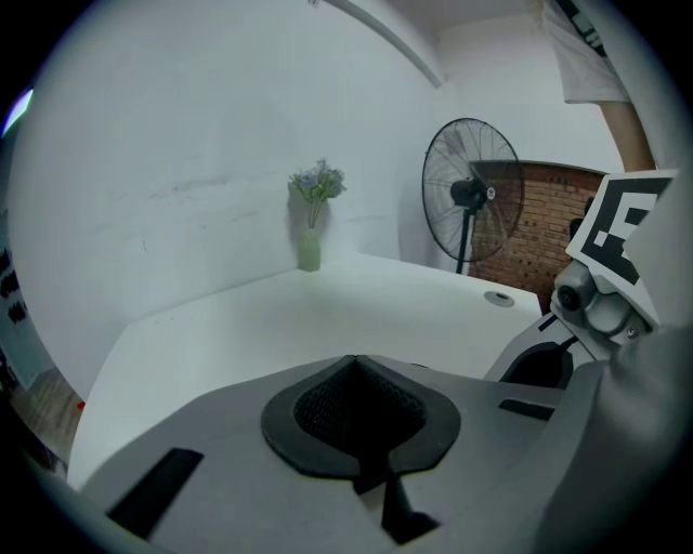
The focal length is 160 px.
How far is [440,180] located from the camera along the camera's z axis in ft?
2.104

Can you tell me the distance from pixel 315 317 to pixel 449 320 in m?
0.233

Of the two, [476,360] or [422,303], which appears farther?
[422,303]

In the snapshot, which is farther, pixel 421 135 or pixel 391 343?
pixel 421 135

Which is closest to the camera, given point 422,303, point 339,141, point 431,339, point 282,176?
point 431,339

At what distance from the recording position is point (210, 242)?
1.112ft

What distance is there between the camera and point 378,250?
0.768 m

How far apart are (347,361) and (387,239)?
0.752 m

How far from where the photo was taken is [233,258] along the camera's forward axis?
387 mm

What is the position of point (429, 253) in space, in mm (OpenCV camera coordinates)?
(591, -163, 1148)

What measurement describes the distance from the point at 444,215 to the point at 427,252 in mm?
432

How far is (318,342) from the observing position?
0.228 metres

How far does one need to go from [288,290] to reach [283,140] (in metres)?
0.439

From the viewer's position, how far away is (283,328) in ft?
0.844

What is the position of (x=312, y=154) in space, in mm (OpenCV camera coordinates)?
(-122, -392, 449)

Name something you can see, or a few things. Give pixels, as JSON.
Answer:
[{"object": "standing fan", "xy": [472, 195]}]

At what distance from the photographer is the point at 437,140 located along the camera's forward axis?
558 millimetres

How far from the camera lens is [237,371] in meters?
0.171
